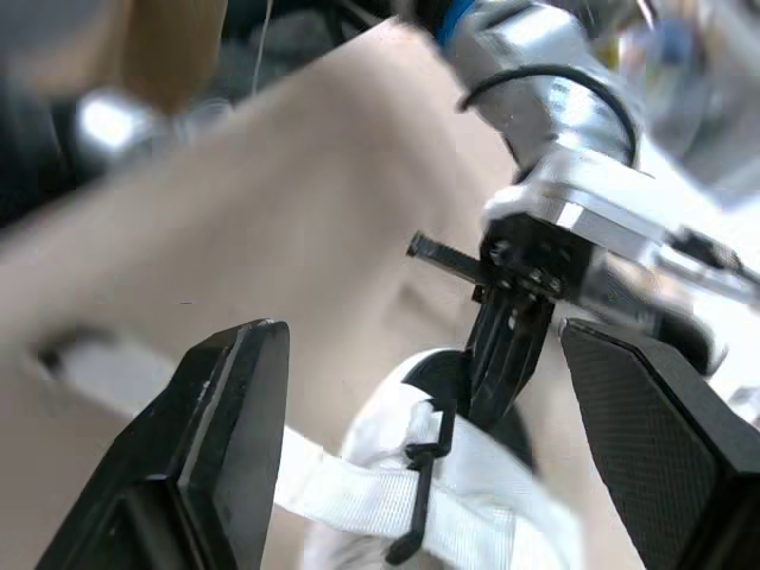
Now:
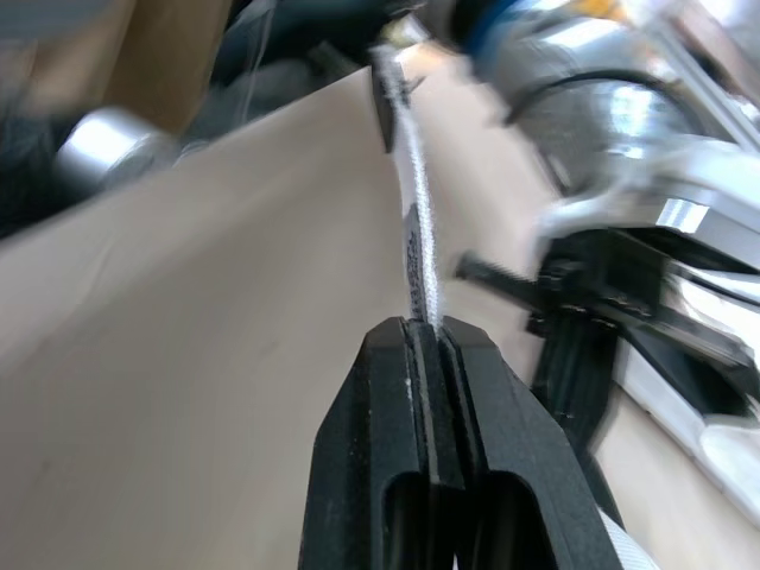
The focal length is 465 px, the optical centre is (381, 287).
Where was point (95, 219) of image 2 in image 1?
[122, 242]
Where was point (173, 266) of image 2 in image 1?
[184, 272]
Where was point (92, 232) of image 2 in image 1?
[120, 253]
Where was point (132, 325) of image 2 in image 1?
[155, 323]
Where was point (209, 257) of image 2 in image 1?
[212, 260]
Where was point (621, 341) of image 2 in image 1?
[562, 305]
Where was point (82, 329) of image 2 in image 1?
[119, 329]
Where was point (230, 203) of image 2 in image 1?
[229, 211]
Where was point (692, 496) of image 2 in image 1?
hidden
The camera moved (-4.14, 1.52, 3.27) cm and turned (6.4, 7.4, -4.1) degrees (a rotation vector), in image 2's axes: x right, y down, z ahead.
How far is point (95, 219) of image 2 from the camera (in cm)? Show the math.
Same point in image 1: (122, 242)
Lens distortion: small
With the camera's turn undone = (122, 242) rotated by (-6.4, -7.4, 4.1) degrees = (41, 270)
Shift in x = 41 - 95 = -54 px
Pixels from centre = 41 - 381 = -340 px
Depth = (focal length * move right - pixels from centre * move ahead) / shift = (465 * (-4.14) - (-340) * 3.27) / (-54) = (-1925.1 - (-1111.8)) / (-54) = -813.3 / (-54) = 15.1 cm
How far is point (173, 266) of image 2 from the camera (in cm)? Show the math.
Same point in image 1: (184, 272)
Lens distortion: small
With the camera's turn undone = (184, 272) rotated by (-6.4, -7.4, 4.1) degrees = (108, 308)
Shift in x = 108 - 173 = -65 px
Pixels from centre = 108 - 381 = -273 px
Depth = (focal length * move right - pixels from centre * move ahead) / shift = (465 * (-4.14) - (-273) * 3.27) / (-65) = (-1925.1 - (-892.71)) / (-65) = -1032.39 / (-65) = 15.9 cm
